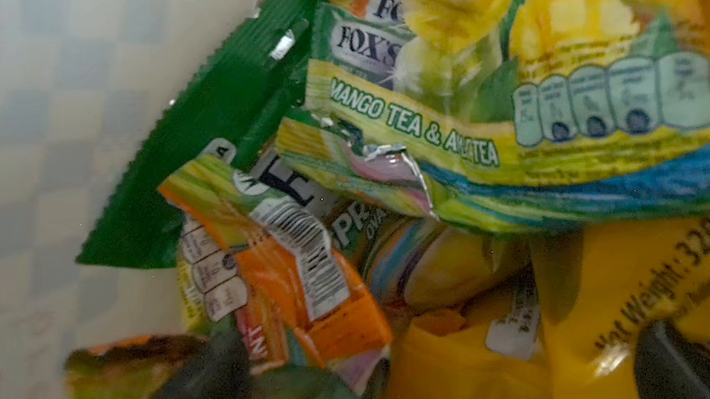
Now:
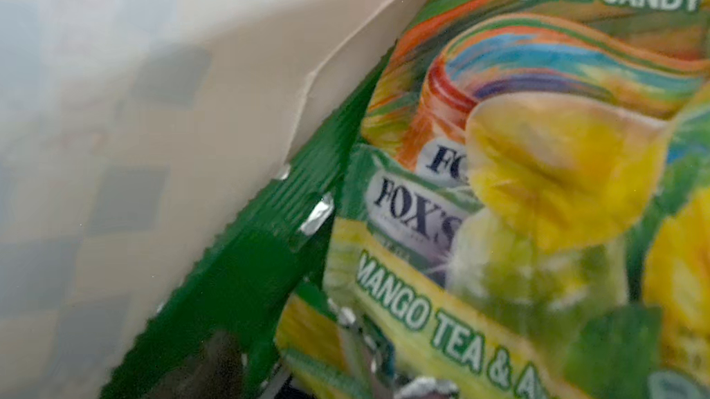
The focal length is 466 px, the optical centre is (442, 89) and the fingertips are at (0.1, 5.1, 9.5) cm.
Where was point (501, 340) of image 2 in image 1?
[433, 117]
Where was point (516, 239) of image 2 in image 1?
[440, 55]
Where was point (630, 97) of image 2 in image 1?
out of view
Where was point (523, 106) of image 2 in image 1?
out of view
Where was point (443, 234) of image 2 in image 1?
[389, 56]
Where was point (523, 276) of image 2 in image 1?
[446, 78]
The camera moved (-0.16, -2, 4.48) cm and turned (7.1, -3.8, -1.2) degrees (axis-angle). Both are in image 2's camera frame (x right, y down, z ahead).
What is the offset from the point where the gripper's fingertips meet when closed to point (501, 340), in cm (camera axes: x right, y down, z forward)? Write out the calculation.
Same point in image 1: (433, 117)
Lens distortion: small, but non-square pixels can throw off triangulation
Depth by eye ≈ 7.9 cm
Right of the camera ≈ 1.0 cm
Down from the camera ≈ 4.0 cm
From the fingertips = (right, down, depth) − fingertips = (1.0, 4.0, 7.9) − (0.1, 5.1, 9.5) = (0.9, -1.1, -1.6) cm
Would the fingertips close on that exact spot? maybe
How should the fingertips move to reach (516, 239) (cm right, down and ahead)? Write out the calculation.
Same point in image 1: (440, 55)
Lens distortion: small, but non-square pixels can throw off triangulation
Depth by eye ≈ 8.3 cm
Right of the camera ≈ 1.3 cm
Down from the camera ≈ 2.5 cm
From the fingertips = (right, down, depth) − fingertips = (1.3, 2.5, 8.3) − (0.1, 5.1, 9.5) = (1.2, -2.6, -1.2) cm
Would the fingertips close on that exact spot? no
